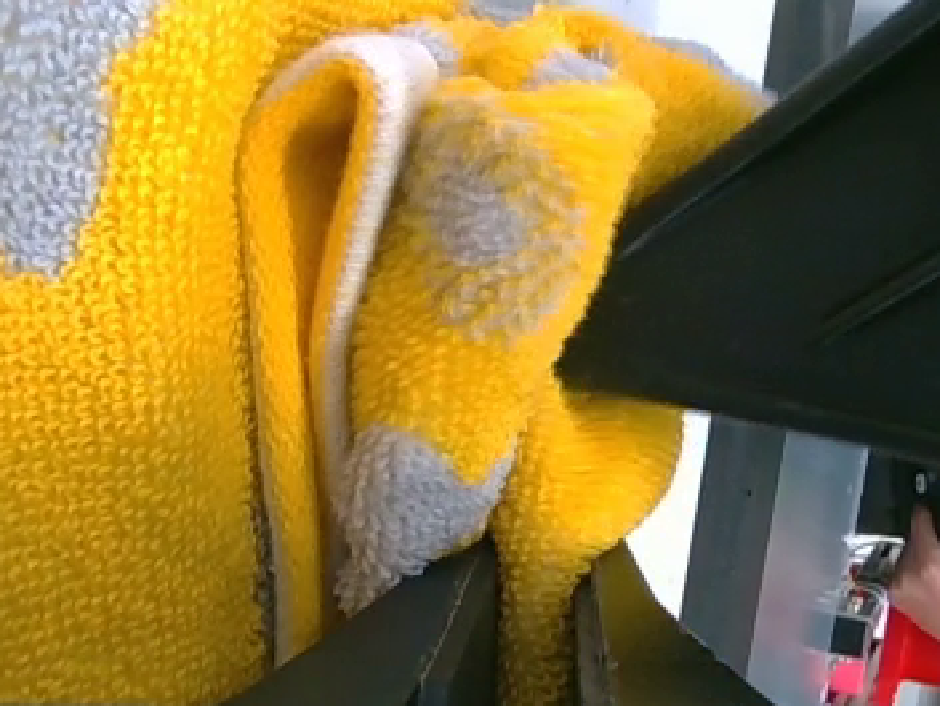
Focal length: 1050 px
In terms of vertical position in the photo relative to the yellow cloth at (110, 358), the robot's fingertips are further down.
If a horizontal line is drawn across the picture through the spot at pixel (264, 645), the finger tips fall above it.
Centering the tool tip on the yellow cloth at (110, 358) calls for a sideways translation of 36 mm to the left.
